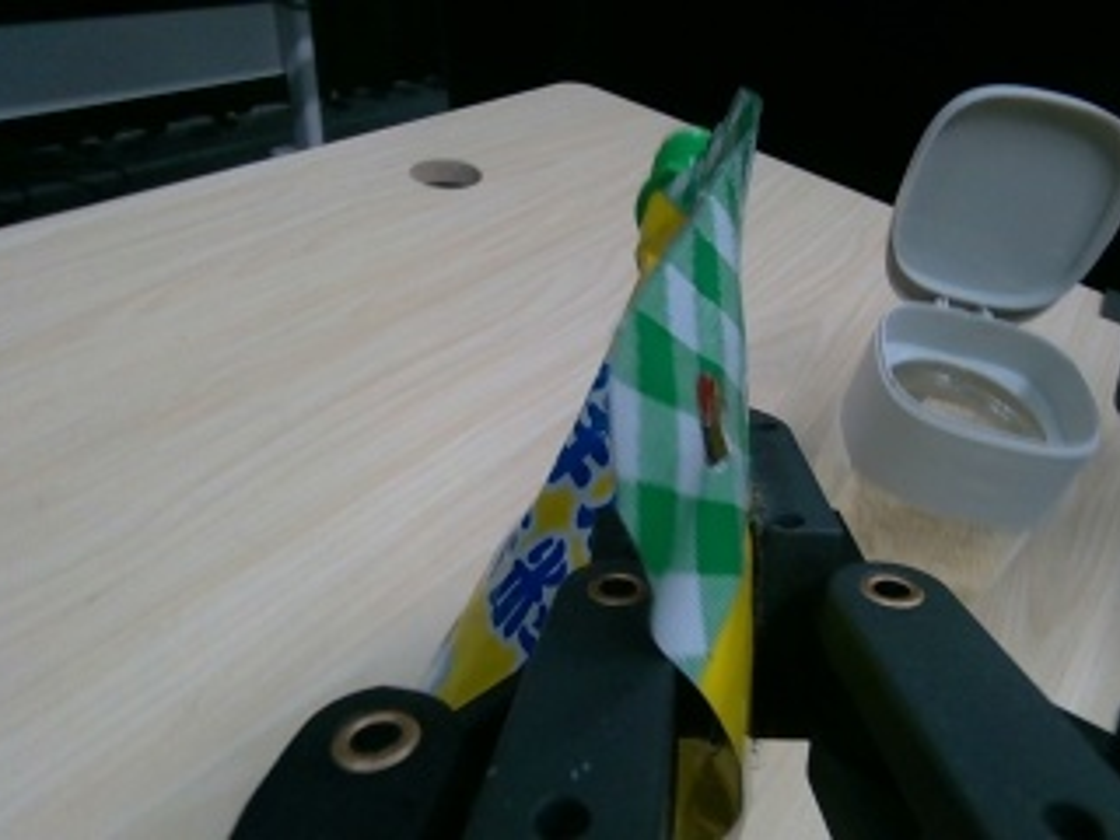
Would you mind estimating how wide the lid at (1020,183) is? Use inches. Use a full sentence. The lid at (1020,183) is roughly 3.0 inches across.
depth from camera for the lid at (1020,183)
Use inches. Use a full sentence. The lid at (1020,183) is at a depth of 10.6 inches.
